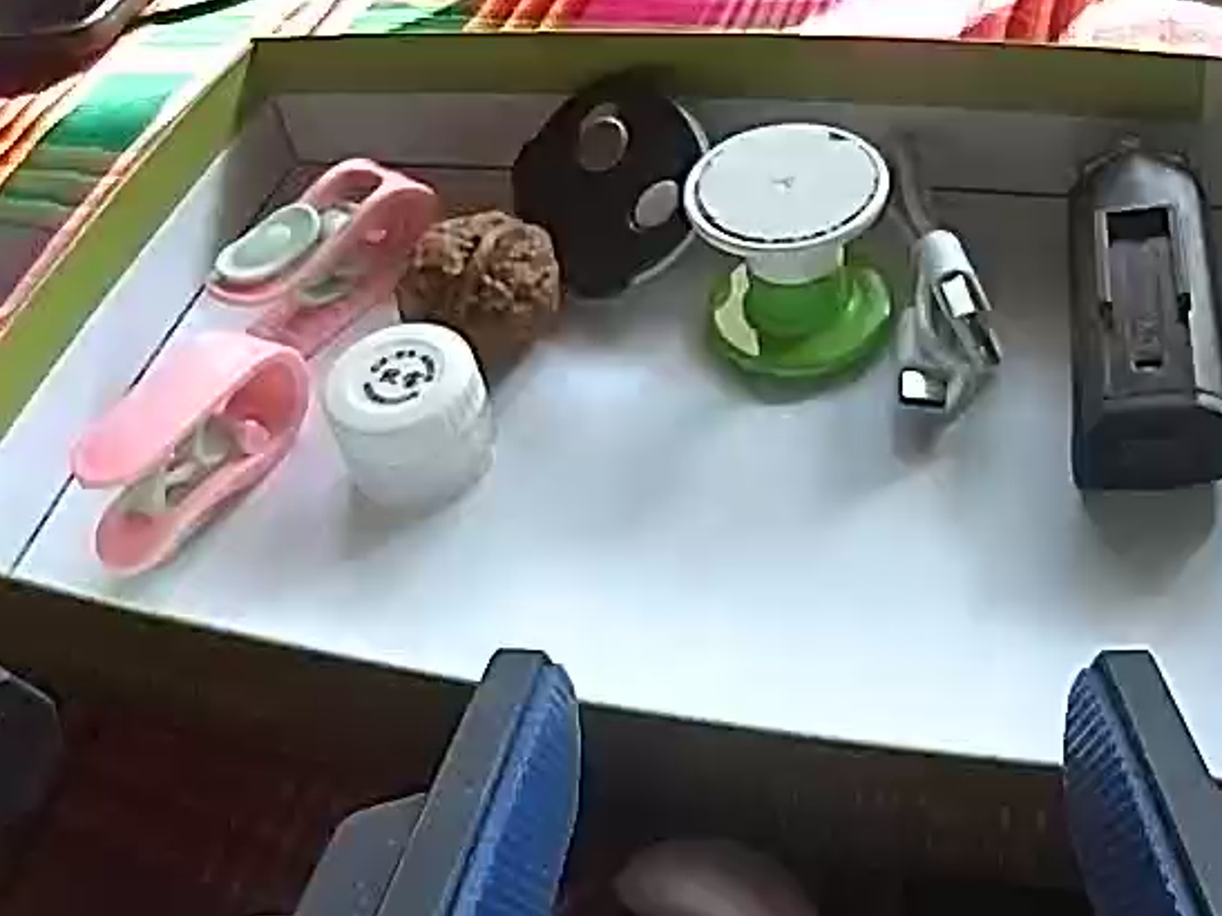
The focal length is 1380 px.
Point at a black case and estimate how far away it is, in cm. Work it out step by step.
Location: (1144, 320)
Opposite edges: (1070, 328), (1220, 315)
Apparent size = √((1220 − 1070)² + (328 − 315)²) = 151 px
True size ≈ 2.4 cm
Distance = focal length × true size / apparent size = 1380 × 2.4 / 151 = 21.9 cm
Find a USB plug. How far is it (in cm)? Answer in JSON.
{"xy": [948, 320], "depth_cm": 22.3}
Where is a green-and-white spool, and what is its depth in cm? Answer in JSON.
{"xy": [791, 253], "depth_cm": 21.6}
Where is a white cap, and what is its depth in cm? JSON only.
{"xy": [412, 405], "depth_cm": 21.4}
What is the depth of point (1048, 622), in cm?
19.6
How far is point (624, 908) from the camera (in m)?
0.165
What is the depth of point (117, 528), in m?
0.212
